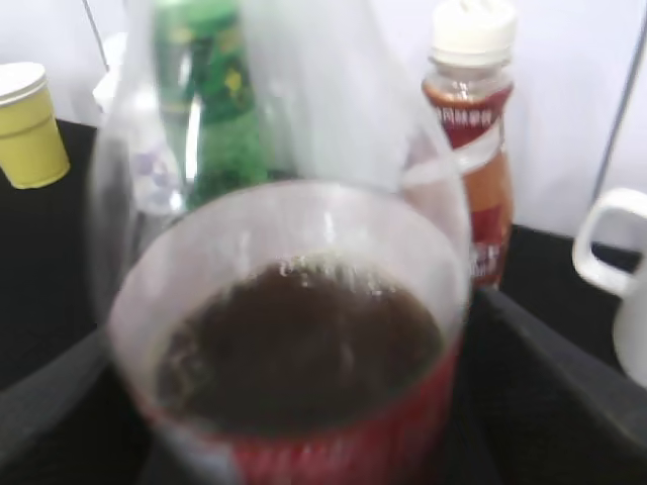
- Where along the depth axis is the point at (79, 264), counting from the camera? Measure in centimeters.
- The distance from the camera to the point at (79, 264) is 37.4 centimeters.
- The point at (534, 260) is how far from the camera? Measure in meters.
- The point at (534, 260) lies at roughly 0.328 meters from the camera.
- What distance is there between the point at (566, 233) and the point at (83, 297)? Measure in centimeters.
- The point at (566, 233) and the point at (83, 297) sit about 34.0 centimeters from each other.
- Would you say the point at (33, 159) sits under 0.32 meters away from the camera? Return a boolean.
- false
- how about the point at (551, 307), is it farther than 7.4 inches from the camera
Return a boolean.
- true
